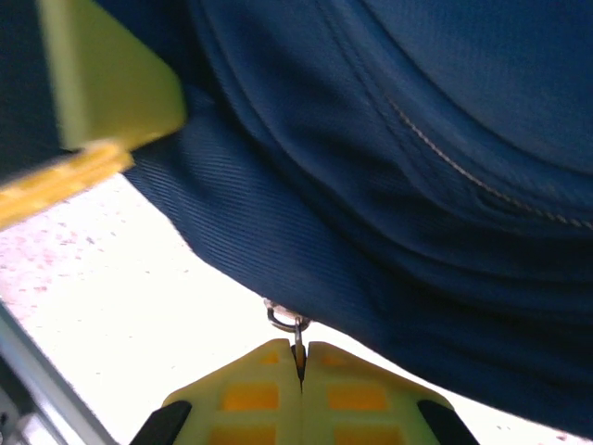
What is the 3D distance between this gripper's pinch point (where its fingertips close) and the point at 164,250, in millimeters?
122

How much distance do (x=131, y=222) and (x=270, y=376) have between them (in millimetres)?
154

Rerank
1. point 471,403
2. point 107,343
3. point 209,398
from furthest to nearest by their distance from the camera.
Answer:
point 107,343, point 471,403, point 209,398

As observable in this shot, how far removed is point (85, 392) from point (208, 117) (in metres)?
0.206

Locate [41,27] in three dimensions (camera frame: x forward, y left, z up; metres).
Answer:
(0.067, 0.048, 0.037)

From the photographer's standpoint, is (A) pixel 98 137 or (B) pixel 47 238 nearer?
(A) pixel 98 137

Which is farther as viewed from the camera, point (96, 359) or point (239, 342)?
point (96, 359)

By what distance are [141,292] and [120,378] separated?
0.056 m

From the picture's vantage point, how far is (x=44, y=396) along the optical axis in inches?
9.24

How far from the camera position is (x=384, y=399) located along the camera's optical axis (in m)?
0.066

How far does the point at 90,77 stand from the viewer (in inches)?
2.85

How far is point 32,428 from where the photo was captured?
0.790ft

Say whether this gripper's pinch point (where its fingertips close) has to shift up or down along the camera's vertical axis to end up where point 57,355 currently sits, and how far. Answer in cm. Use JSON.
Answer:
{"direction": "down", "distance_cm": 4.7}

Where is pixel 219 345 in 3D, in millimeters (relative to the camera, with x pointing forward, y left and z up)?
(182, 40, -60)

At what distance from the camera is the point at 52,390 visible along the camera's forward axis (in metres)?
0.231

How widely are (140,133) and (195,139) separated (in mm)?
18

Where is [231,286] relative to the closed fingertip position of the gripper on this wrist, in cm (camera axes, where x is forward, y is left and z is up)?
(8.4, 3.4, 0.5)

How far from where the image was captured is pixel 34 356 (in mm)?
235

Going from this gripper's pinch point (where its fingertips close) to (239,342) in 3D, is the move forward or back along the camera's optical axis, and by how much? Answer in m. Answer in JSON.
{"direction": "forward", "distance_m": 0.085}

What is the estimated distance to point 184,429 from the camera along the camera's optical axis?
56 mm

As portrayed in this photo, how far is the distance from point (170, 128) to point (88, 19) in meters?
0.029

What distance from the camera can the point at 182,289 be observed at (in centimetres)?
18.7

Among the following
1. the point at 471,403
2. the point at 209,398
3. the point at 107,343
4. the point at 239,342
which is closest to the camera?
the point at 209,398

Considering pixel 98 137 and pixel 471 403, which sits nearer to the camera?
pixel 98 137

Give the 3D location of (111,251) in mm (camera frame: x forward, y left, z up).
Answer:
(203, 105, -14)

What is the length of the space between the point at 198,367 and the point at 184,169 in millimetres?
126

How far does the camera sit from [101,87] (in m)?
0.075
